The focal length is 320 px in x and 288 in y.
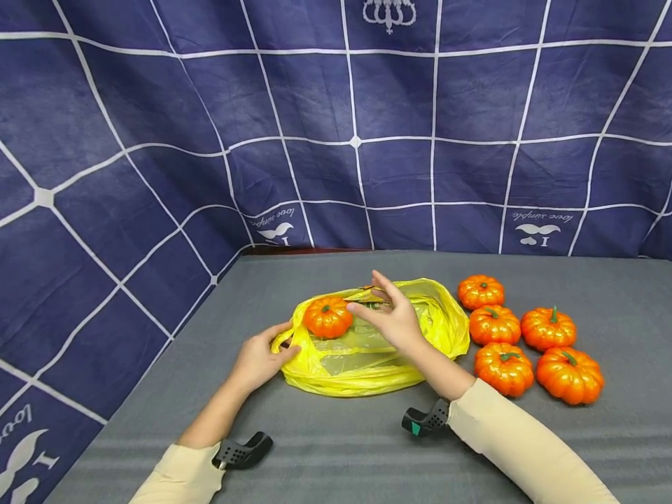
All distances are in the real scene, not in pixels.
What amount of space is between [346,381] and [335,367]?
0.05 meters

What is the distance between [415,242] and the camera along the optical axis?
0.74 m

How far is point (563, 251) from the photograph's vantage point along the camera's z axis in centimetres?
66.6

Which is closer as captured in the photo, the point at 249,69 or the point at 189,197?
the point at 249,69

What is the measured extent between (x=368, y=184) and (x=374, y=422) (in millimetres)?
461

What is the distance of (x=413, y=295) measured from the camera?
1.989 ft

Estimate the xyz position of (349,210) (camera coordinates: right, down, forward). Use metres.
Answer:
(0.032, -0.101, 0.711)

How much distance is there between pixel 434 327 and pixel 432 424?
0.656 feet

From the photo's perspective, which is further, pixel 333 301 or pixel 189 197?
pixel 189 197

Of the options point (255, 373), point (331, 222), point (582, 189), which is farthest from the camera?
point (331, 222)

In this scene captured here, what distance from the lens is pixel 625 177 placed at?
0.53 meters

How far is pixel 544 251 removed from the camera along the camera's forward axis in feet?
2.26

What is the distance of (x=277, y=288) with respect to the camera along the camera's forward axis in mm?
700

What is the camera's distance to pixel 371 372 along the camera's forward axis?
18.23 inches

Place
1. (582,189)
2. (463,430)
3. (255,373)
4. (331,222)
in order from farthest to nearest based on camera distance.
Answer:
(331,222) → (582,189) → (255,373) → (463,430)

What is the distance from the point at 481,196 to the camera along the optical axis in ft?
2.10

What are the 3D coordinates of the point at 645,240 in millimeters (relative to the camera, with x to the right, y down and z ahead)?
(656, -28, 597)

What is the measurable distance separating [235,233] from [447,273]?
0.51 m

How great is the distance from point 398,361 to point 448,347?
0.09m

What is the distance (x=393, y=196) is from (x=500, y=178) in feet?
0.70

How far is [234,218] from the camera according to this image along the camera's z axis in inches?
32.37

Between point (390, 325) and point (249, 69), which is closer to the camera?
point (390, 325)

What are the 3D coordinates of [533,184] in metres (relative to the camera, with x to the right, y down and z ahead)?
(0.381, -0.146, 0.576)
